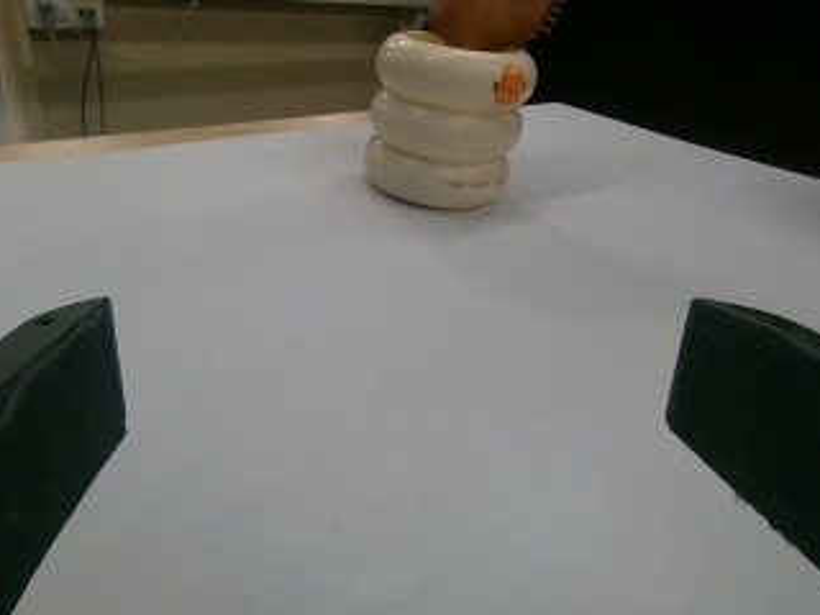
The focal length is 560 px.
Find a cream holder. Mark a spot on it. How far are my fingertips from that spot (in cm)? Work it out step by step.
Where the fingertips would meet: at (386, 339), depth ≈ 11.2 cm
Cream holder: at (449, 96), depth ≈ 33.0 cm
Forward = object depth − fingertip depth = 33.0 − 11.2 = 21.8 cm
Right of the fingertips ≈ 5.9 cm
Down from the fingertips ≈ -13.2 cm
Straight-line distance = √(forward² + right² + down²) = √(21.8² + 5.9² + (-13.2)²) = 26.2 cm
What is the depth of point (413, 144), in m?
0.35
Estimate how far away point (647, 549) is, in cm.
16.6
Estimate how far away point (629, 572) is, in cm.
15.9
